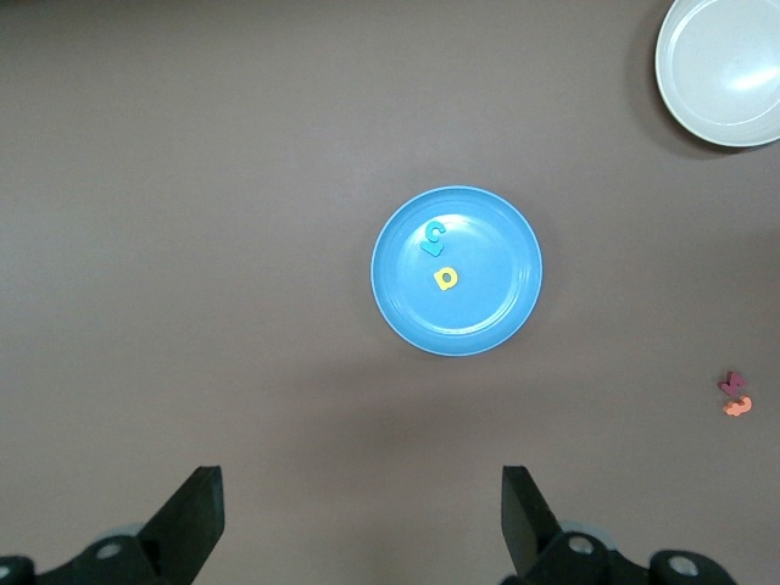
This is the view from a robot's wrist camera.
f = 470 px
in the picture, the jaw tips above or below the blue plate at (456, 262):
below
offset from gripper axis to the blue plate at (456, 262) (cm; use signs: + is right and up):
8, 7
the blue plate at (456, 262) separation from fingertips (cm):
42
